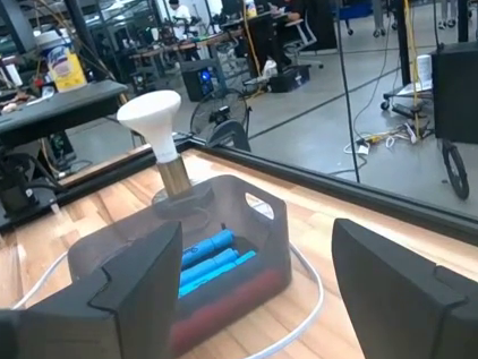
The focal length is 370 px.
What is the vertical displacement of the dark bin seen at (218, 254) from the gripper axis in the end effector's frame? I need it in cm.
down 17.8
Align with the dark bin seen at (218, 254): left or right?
left
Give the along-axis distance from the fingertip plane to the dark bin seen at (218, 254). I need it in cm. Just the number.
26.3
